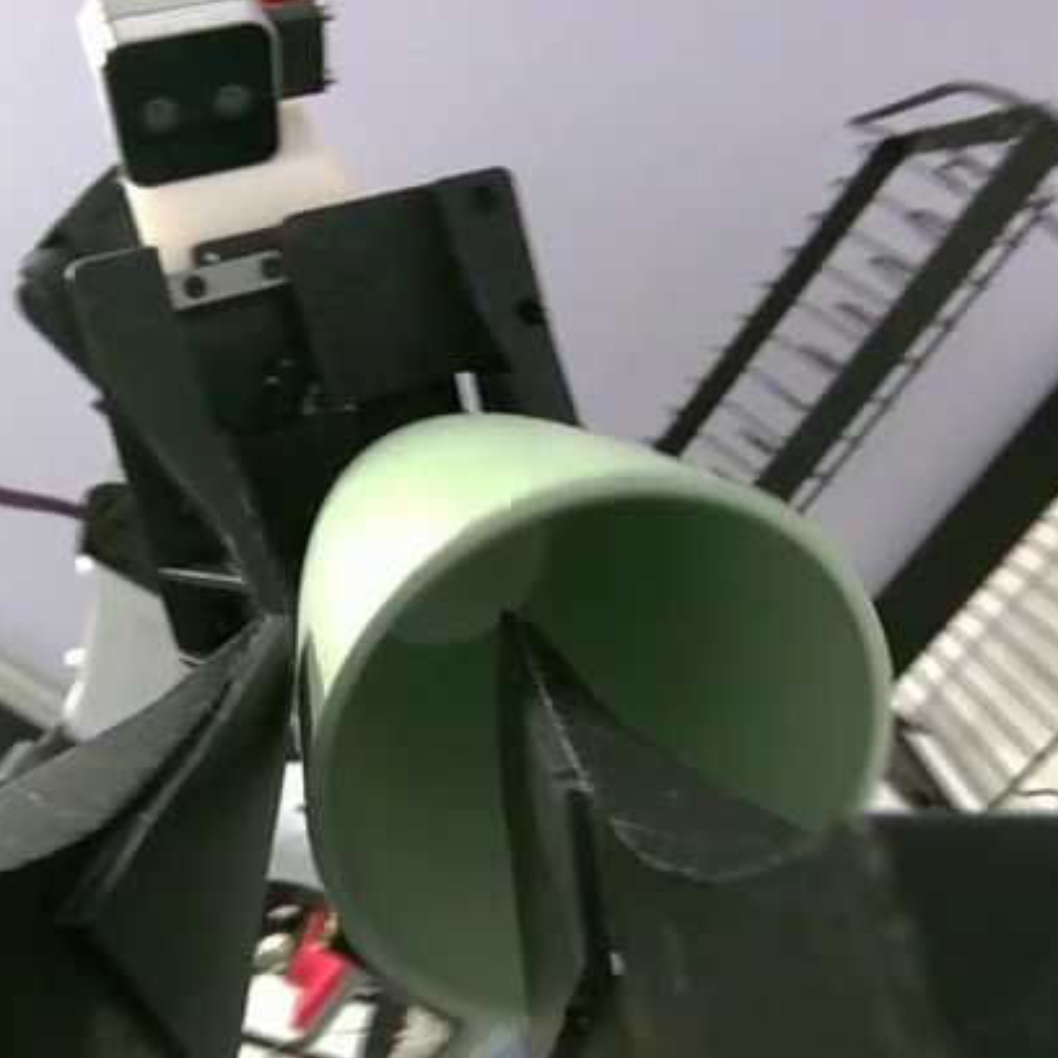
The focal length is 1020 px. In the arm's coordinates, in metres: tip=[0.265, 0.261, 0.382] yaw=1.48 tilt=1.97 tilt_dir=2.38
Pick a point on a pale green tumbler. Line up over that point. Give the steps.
Pale green tumbler: pixel (714, 621)
Spot straight below the gripper: (390, 639)
Offset right in the picture ≈ 0.029 m
Offset up in the picture ≈ 0.014 m
Picture right, in the arm's axes = (cos(yaw), sin(yaw)) = (cos(1.48), sin(1.48)) = (0.091, 0.996)
Picture up, in the arm's axes = (-sin(yaw), cos(yaw)) = (-0.996, 0.091)
Move = offset right × picture right + offset up × picture up = 0.029 × (0.091, 0.996) + 0.014 × (-0.996, 0.091) = (-0.011, 0.030) m
New position = tip + move = (0.265, 0.261) + (-0.011, 0.030) = (0.254, 0.291) m
Length of the move = √((-0.011)² + 0.030²) = 0.032 m
Lined up to begin with (within 0.02 m)? 0.032 ≥ 0.02, so no
